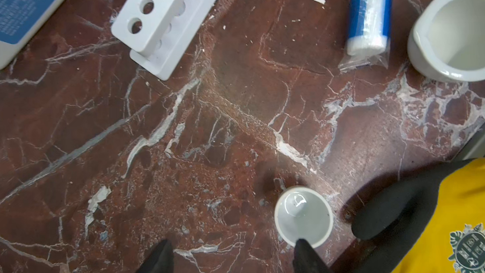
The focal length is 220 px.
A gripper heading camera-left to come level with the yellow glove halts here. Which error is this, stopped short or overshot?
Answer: overshot
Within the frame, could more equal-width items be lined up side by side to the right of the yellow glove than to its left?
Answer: no
